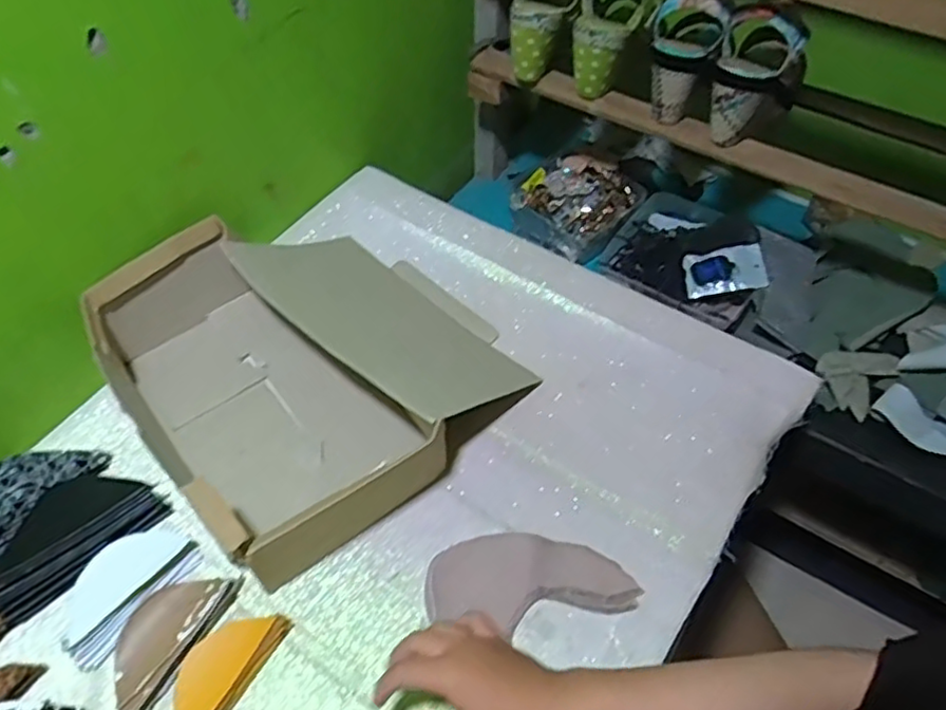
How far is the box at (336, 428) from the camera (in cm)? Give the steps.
Edge pixels: (190, 225), (396, 510)
Real size ~ 35.2 cm
Size in the image = sqrt((396 - 190)**2 + (510 - 225)**2) = 352 px
Focal length ~ 690 px
Depth = focal length * real size / size in the image = 690 * 35.2 / 352 = 69.0 cm
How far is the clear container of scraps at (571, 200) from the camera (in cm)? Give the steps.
Edge pixels: (615, 161), (542, 246)
Real size ~ 16.6 cm
Size in the image = sqrt((615 - 542)**2 + (246 - 161)**2) = 112 px
Depth = focal length * real size / size in the image = 690 * 16.6 / 112 = 102.3 cm
